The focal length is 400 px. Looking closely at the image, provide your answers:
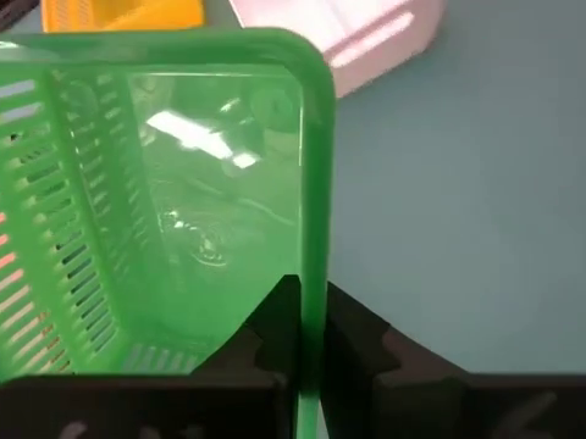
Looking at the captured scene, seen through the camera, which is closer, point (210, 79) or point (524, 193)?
point (210, 79)

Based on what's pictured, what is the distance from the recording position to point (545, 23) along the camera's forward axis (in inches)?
11.40

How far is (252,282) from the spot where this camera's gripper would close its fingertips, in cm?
7.9

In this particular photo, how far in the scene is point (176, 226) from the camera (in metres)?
0.185

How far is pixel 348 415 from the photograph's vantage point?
0.230 ft

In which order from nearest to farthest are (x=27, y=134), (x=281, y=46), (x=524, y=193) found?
(x=281, y=46) < (x=27, y=134) < (x=524, y=193)

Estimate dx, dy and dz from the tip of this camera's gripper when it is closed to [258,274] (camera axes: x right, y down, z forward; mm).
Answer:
(-20, 6, 73)

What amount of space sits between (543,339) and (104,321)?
10.48 inches

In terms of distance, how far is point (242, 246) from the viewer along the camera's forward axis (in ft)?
0.588

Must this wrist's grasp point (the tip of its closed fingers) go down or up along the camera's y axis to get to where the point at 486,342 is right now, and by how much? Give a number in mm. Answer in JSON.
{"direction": "down", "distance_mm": 62}

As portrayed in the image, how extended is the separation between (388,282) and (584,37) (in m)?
0.214

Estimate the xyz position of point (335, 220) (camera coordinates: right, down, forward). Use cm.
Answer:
(3.2, 0.0, 31.0)

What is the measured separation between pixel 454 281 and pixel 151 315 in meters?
0.202

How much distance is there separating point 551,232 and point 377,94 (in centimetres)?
15.5

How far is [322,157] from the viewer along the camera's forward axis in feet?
0.219

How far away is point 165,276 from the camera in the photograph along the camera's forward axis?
196 mm

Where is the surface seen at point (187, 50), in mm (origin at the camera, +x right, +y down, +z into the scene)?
(-18, -29, 67)

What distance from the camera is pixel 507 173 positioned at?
282mm

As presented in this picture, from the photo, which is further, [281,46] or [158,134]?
[158,134]

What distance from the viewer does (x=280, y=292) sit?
0.093 meters

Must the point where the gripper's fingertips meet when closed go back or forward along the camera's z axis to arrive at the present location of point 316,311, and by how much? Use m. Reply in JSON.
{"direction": "back", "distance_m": 0.032}

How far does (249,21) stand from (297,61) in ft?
1.083

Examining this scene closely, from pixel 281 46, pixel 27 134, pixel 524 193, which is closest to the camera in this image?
pixel 281 46

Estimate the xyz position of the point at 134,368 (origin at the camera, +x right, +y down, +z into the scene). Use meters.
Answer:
(-0.082, 0.077, 0.197)

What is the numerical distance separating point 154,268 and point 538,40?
301 mm

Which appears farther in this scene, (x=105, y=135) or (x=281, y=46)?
(x=105, y=135)

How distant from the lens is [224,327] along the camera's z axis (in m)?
0.196
